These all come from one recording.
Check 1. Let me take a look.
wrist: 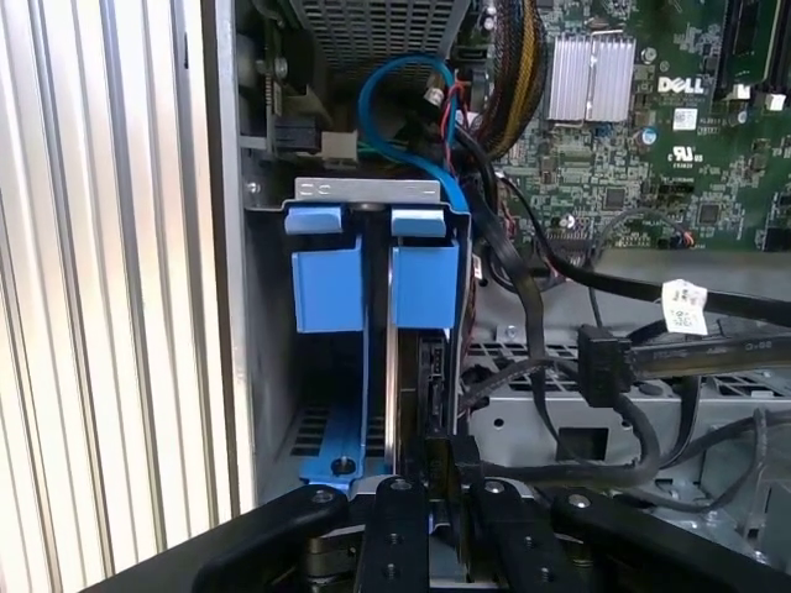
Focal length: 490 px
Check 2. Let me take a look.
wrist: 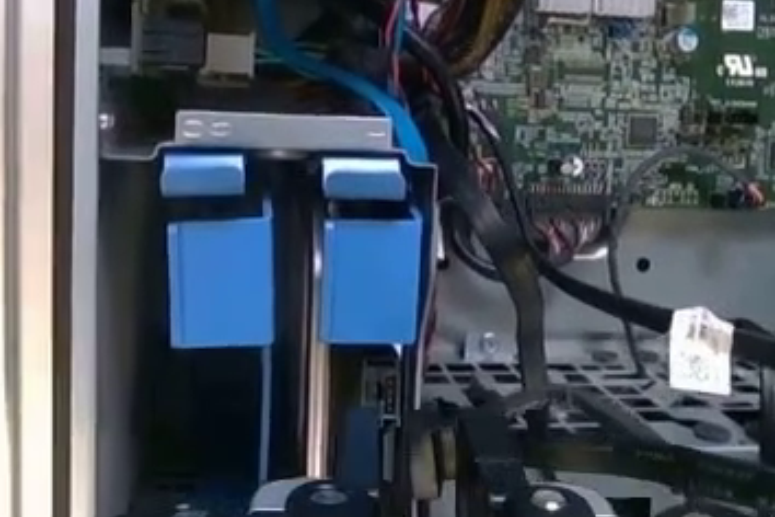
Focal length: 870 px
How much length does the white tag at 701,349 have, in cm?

1.9 centimetres.

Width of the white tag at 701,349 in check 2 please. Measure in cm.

1.3 centimetres.

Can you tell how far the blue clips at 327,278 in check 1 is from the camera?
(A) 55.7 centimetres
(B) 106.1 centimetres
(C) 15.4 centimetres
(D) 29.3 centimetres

C

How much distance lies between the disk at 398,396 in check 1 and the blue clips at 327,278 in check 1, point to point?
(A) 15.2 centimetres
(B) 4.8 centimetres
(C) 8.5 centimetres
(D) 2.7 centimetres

B

